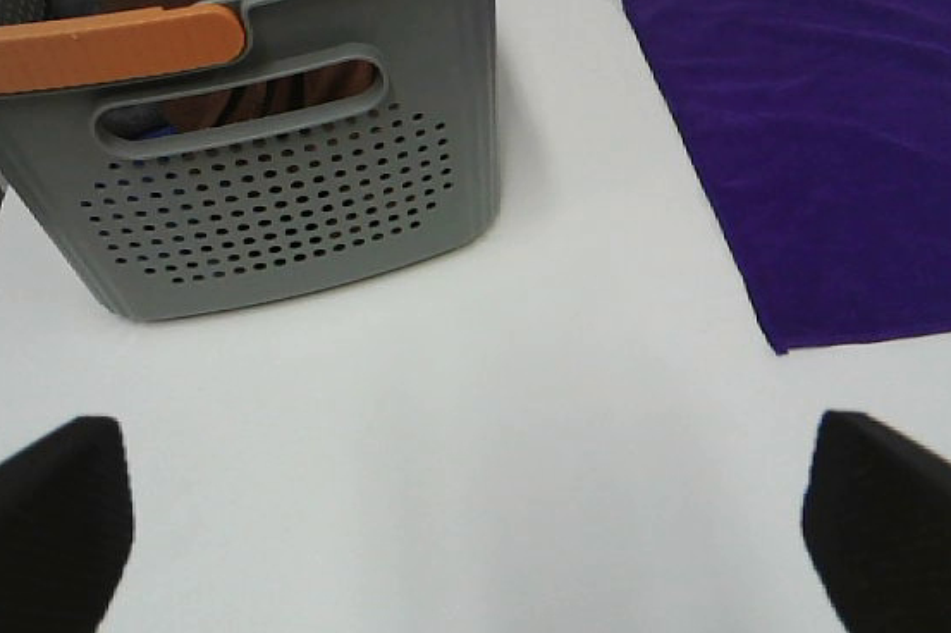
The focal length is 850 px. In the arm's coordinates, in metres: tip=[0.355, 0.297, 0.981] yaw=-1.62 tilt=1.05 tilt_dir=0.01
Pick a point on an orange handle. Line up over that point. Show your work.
Orange handle: pixel (79, 49)
Where the gripper would land: below the picture
Gap right in the picture ≈ -0.146 m
Gap up in the picture ≈ 0.201 m
Picture right, in the arm's axes = (cos(yaw), sin(yaw)) = (cos(-1.62), sin(-1.62)) = (-0.049, -0.999)
Picture up, in the arm's axes = (-sin(yaw), cos(yaw)) = (0.999, -0.049)
Move = gap right × picture right + gap up × picture up = -0.146 × (-0.049, -0.999) + 0.201 × (0.999, -0.049) = (0.208, 0.136) m
Target = tip + move = (0.355, 0.297) + (0.208, 0.136) = (0.563, 0.433) m
Distance to move = √(0.208² + 0.136²) = 0.249 m
Lined up before moving (within 0.02 m)? 0.249 ≥ 0.02, so no
